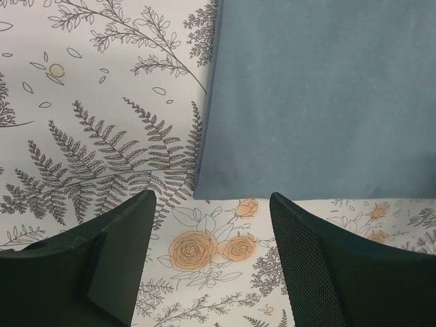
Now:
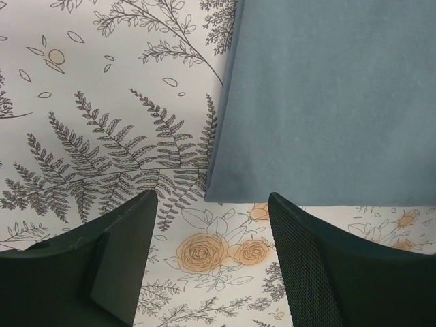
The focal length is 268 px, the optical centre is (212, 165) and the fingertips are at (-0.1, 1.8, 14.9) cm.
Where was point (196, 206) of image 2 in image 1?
[186, 205]
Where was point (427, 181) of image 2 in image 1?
[392, 174]
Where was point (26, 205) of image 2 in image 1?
[25, 209]
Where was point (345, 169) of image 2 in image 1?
[319, 165]
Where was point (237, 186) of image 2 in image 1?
[223, 185]
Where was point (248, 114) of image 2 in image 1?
[229, 118]
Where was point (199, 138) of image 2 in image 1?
[187, 141]
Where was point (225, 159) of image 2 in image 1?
[211, 159]
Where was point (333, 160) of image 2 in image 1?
[307, 157]
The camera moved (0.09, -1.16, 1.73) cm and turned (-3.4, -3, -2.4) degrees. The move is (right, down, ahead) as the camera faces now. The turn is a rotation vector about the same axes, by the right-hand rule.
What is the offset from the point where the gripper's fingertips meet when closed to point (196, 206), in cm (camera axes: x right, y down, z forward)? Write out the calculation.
In image 1: (186, 205)
Lens distortion: small
Without the rotation = (186, 205) rotated by (3.4, 3, 2.4) degrees = (199, 188)
Disparity in y = 188 - 206 = -18 px
Pixels from centre = 188 - 165 = 23 px
Depth = (focal length * move down - pixels from centre * move ahead) / disparity = (268 * (-1.16) - 23 * 1.73) / (-18) = (-310.88 - 39.79) / (-18) = -350.67 / (-18) = 19.5 cm
Right of the camera = (x - centre x) * depth / focal length = (196 - 212) * 19.5 / 268 = -1.2 cm
Down from the camera = (y - centre y) * depth / focal length = (206 - 165) * 19.5 / 268 = 3.0 cm
Offset = (right, down, depth) - fingertips = (-1.2, 3.0, 19.5) - (-0.1, 1.8, 14.9) = (-1.1, 1.2, 4.6) cm
Would the fingertips close on that exact spot? no
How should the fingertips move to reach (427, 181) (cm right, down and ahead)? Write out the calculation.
In image 1: (392, 174)
Lens distortion: small
Without the rotation = (392, 174) rotated by (3.4, 3, 2.4) degrees = (413, 166)
Disparity in y = 166 - 181 = -15 px
Pixels from centre = 166 - 165 = 1 px
Depth = (focal length * move down - pixels from centre * move ahead) / disparity = (268 * (-1.16) - 1 * 1.73) / (-15) = (-310.88 - 1.73) / (-15) = -312.61 / (-15) = 20.8 cm
Right of the camera ~ 16.9 cm
Down from the camera ~ 1.2 cm
Offset = (right, down, depth) - fingertips = (16.9, 1.2, 20.8) - (-0.1, 1.8, 14.9) = (17.0, -0.6, 5.9) cm
Would the fingertips close on that exact spot? no
